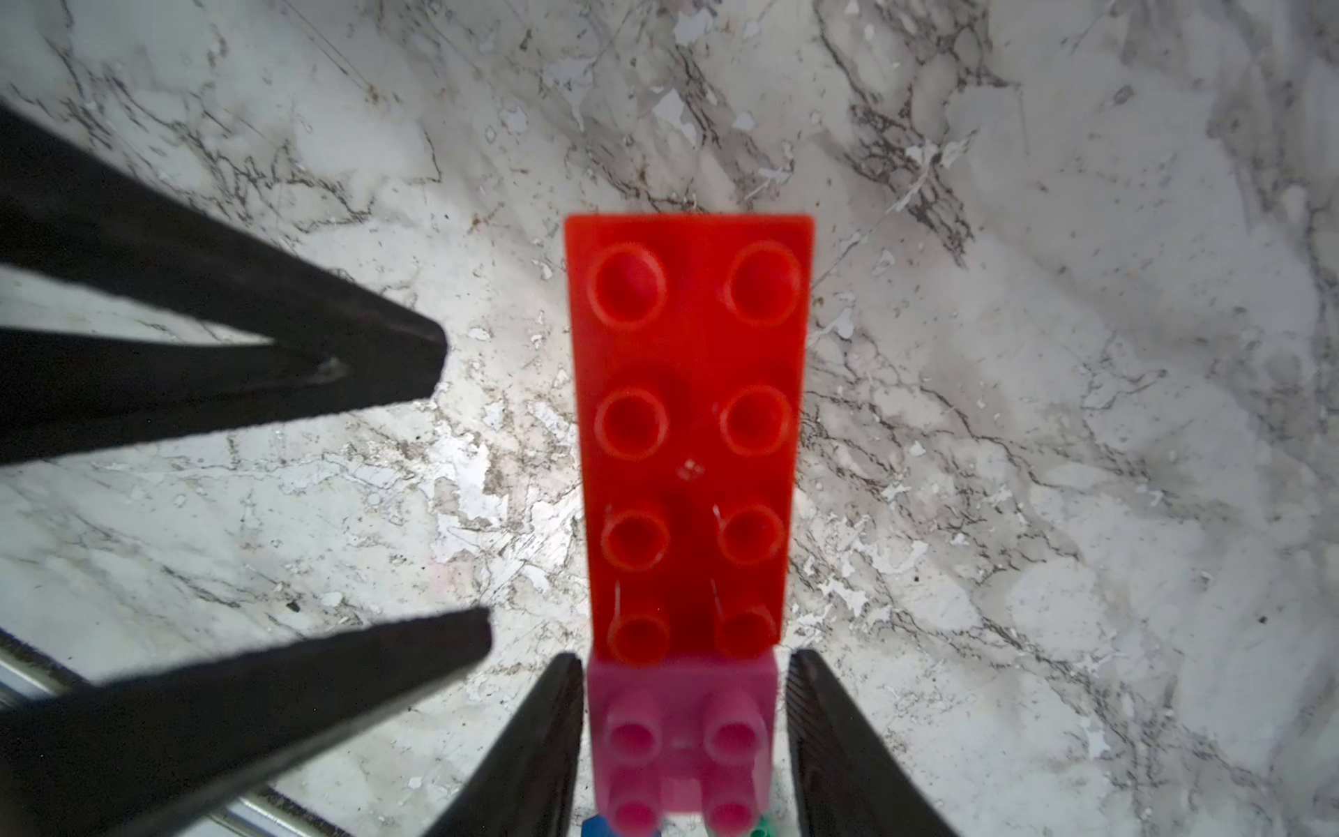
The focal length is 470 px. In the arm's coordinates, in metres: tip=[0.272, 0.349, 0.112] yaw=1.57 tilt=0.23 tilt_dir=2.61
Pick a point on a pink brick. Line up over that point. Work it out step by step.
Pink brick: at (682, 732)
Spot straight below the gripper: (675, 683)
Error right in the picture ≈ -0.001 m
Error up in the picture ≈ 0.007 m (measured parallel to the ground, though from here the point appears below the landing spot)
Picture right, in the arm's axes = (cos(yaw), sin(yaw)) = (cos(1.57), sin(1.57)) = (0.001, 1.000)
Picture up, in the arm's axes = (-sin(yaw), cos(yaw)) = (-1.000, 0.001)
Move = error right * picture right + error up * picture up = -0.001 * (0.001, 1.000) + 0.007 * (-1.000, 0.001) = (-0.007, -0.001) m
Target = tip + move = (0.272, 0.349) + (-0.007, -0.001) = (0.265, 0.348) m
Length of the move = sqrt((-0.007)^2 + (-0.001)^2) = 0.007 m
Lined up already (within 0.02 m)? 0.007 < 0.02, so yes
